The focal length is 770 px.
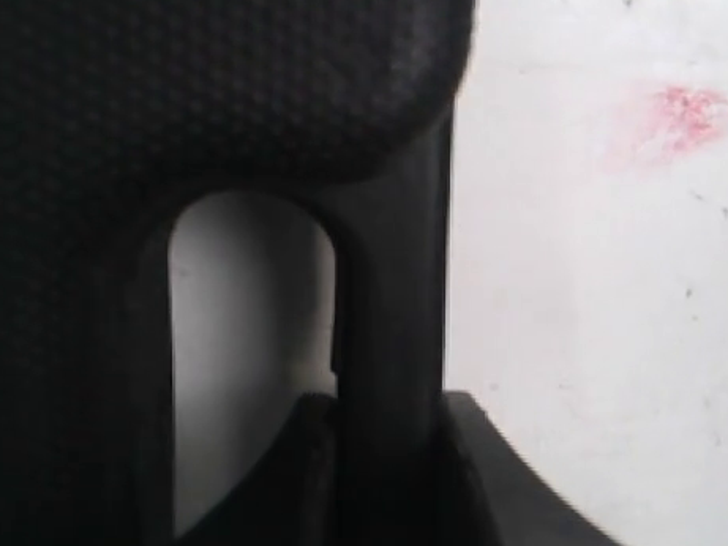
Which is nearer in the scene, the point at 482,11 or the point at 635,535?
the point at 482,11

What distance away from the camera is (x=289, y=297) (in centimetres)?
13.2

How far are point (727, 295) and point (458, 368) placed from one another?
0.162ft

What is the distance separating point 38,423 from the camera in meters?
0.078

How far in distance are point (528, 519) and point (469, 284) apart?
0.060 meters

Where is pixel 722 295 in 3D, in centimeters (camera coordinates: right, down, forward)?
(6.4, 0.4, 13.8)

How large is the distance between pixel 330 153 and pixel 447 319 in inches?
2.57

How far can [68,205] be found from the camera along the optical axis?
0.241ft

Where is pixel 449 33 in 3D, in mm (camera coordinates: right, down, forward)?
(8, -23, 74)

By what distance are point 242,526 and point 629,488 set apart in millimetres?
92

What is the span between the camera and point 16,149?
72 mm

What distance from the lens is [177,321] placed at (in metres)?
0.131

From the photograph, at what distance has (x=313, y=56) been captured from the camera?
7.2 centimetres

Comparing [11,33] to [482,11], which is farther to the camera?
[482,11]

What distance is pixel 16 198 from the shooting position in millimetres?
73

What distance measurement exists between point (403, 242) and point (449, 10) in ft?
0.099

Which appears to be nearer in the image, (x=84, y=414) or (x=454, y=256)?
(x=84, y=414)

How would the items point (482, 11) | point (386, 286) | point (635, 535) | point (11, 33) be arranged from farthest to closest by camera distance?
point (635, 535) → point (482, 11) → point (386, 286) → point (11, 33)

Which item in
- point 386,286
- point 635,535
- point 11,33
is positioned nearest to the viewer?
point 11,33

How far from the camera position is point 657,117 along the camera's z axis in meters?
0.130

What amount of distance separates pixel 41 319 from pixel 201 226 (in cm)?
5.4

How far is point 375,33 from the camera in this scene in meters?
0.072

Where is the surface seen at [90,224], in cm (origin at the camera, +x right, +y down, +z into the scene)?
(-2.6, -0.5, 7.5)
